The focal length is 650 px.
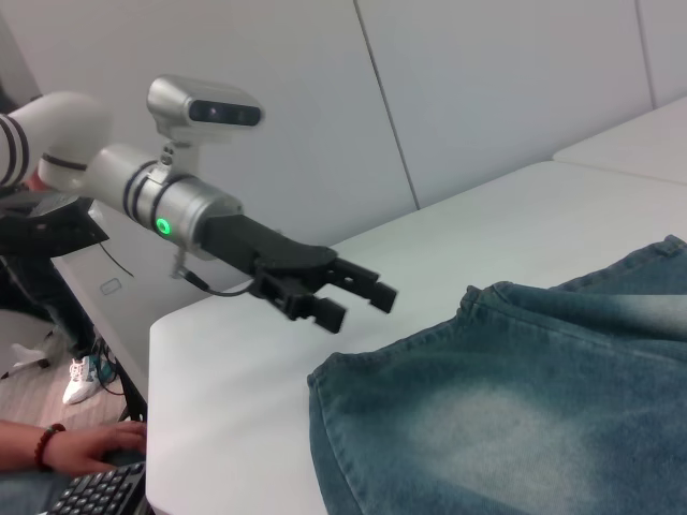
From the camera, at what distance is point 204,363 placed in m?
0.677

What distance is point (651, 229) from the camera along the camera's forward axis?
0.615 meters

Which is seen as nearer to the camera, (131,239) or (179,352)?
(179,352)

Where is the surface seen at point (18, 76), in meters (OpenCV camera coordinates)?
(-0.380, -0.209, 0.752)

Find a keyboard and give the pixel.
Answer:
(91,494)

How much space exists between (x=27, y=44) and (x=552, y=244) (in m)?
0.610

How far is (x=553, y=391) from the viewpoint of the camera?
0.429 m

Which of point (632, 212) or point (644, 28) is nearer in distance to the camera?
point (632, 212)

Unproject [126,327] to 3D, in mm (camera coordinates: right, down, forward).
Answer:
(-313, 96, 915)

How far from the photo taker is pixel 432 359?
512 millimetres

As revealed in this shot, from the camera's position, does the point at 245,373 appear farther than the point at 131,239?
No

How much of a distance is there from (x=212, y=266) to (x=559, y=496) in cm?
63.6

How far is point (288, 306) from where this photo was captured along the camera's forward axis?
19.20 inches

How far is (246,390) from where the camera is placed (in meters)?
0.589

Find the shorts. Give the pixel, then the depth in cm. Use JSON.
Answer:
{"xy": [515, 407], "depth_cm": 42.8}

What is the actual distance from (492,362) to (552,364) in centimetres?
4.7

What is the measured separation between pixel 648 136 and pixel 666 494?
0.648m

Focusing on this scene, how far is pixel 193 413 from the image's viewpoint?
0.581m

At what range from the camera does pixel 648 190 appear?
701 millimetres
